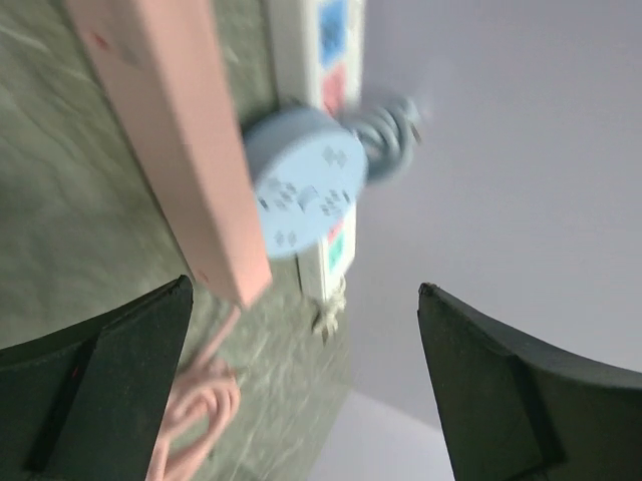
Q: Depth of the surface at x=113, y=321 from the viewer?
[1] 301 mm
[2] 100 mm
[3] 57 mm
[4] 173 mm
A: 2
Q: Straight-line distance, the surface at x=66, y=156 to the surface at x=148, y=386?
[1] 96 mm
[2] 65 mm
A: 1
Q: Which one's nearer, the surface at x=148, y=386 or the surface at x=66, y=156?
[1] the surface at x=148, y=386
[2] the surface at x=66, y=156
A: 1
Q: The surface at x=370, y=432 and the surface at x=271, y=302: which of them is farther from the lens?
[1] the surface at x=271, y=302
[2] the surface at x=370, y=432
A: 2
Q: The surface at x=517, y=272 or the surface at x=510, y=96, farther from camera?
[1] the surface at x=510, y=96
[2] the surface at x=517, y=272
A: 2
